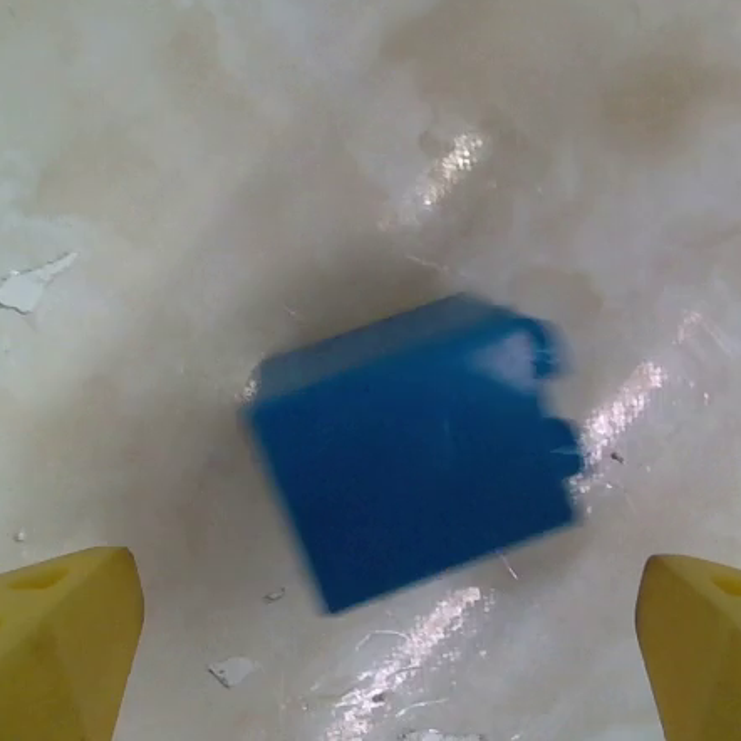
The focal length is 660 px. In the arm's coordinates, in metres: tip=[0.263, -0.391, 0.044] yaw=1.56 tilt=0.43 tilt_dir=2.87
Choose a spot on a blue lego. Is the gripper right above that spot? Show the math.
Blue lego: at (413, 446)
Going straight down, the gripper lands at: (387, 574)
Gap right in the picture ≈ 0.003 m
Gap up in the picture ≈ 0.020 m
Picture right, in the arm's axes = (cos(yaw), sin(yaw)) = (cos(1.56), sin(1.56)) = (0.011, 1.000)
Picture up, in the arm's axes = (-sin(yaw), cos(yaw)) = (-1.000, 0.011)
Move = gap right × picture right + gap up × picture up = 0.003 × (0.011, 1.000) + 0.020 × (-1.000, 0.011) = (-0.020, 0.003) m
Goal = tip + move = (0.263, -0.391) + (-0.020, 0.003) = (0.243, -0.388) m
Distance to move = √((-0.020)² + 0.003²) = 0.02022 m
Lined up (within 0.02 m)? 0.02022 ≥ 0.02, so no
